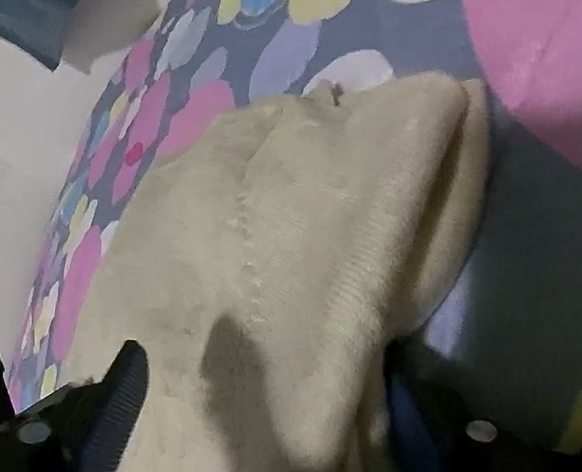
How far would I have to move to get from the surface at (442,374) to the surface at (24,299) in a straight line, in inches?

51.7

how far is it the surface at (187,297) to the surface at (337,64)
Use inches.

5.4

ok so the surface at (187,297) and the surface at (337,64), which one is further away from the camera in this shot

surface at (337,64)

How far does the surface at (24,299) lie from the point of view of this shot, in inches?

44.0

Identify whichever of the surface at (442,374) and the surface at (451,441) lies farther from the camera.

surface at (442,374)

